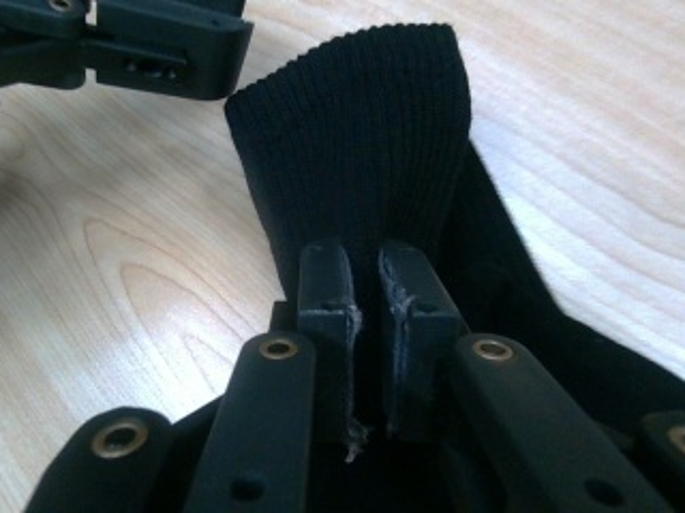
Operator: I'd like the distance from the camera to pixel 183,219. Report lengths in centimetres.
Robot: 17.2
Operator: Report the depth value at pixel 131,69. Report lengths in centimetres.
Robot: 12.0
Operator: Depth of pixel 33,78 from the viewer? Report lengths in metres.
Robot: 0.109
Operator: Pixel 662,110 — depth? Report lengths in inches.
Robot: 6.2
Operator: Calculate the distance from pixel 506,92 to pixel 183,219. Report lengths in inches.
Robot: 5.0
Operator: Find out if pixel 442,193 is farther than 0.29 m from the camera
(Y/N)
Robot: N
